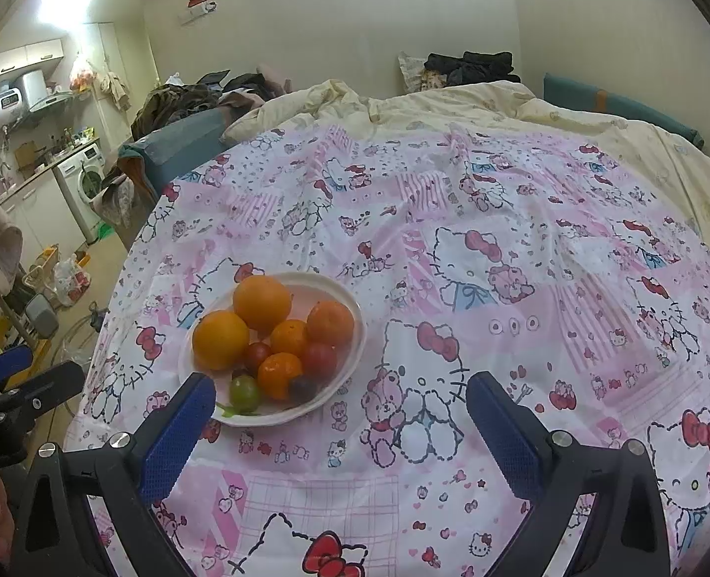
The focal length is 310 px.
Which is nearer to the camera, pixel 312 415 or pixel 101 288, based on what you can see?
pixel 312 415

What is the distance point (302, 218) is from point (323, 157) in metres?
0.20

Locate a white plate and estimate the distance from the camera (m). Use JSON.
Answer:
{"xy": [353, 306], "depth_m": 0.309}

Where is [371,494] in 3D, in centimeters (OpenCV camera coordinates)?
(1.3, 14.7, 18.4)

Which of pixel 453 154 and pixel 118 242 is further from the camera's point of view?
pixel 118 242

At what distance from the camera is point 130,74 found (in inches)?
75.27

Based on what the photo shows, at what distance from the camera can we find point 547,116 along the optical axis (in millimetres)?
790

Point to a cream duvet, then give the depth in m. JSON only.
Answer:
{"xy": [527, 107], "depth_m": 0.898}

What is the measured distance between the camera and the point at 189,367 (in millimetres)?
273

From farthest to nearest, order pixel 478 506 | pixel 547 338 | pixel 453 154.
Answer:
pixel 453 154 → pixel 547 338 → pixel 478 506

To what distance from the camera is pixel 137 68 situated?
1.99 metres

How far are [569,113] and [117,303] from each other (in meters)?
1.34

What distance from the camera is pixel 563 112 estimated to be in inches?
29.37

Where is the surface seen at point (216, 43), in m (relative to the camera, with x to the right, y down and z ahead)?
(-0.703, -1.286, 1.096)

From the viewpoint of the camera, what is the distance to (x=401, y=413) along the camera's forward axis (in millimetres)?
229

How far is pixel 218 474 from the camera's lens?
0.664 feet

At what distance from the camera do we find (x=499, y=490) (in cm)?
16.0

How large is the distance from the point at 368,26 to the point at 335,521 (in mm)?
1783

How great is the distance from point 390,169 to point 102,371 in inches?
23.16
